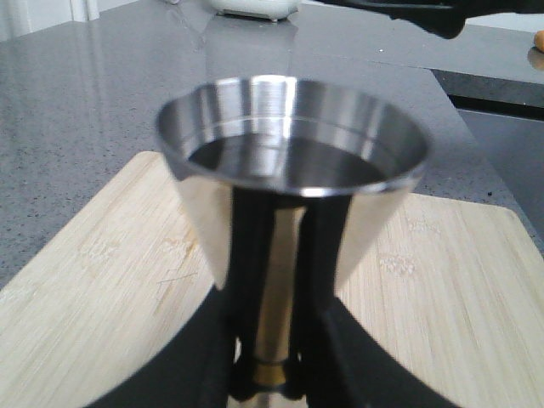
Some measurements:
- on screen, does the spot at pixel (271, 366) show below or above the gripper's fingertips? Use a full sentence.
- In the picture, the spot at pixel (271, 366) is below the gripper's fingertips.
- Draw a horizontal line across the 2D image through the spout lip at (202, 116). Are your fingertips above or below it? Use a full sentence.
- In the 2D image, the fingertips are below the spout lip at (202, 116).
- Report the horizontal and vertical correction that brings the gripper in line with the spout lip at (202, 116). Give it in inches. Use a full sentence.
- The planar move that aligns the end effector with the spout lip at (202, 116) is 0.6 inches to the left and 2.2 inches up.
